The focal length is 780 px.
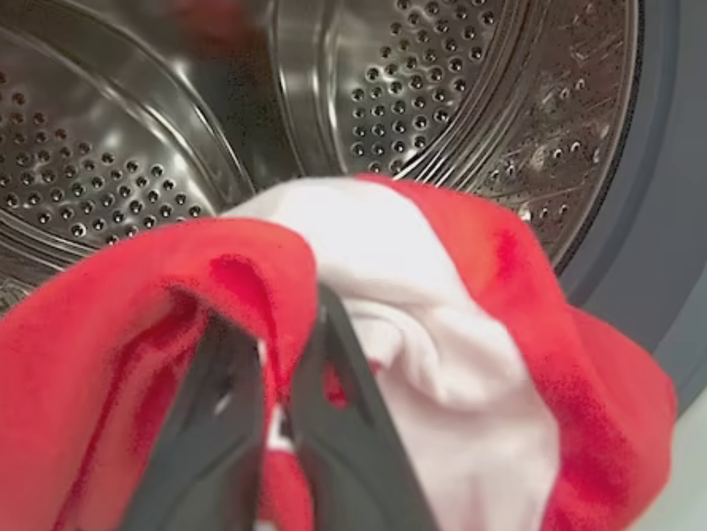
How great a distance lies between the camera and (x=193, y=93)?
53.3 centimetres

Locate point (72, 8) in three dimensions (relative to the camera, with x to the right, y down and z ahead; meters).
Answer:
(-0.185, -0.169, 0.493)

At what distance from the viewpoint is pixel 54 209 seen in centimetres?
57.1

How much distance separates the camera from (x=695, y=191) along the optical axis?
23.6 cm

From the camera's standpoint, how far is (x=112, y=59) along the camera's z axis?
0.51 metres

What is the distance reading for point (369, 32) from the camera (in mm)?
531

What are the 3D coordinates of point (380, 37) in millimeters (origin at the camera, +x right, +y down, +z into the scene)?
(18, -158, 536)

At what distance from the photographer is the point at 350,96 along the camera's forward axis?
55.2cm

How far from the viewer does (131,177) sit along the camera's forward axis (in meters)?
0.56

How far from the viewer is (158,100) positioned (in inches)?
20.93

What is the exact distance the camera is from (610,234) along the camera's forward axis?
27.6cm
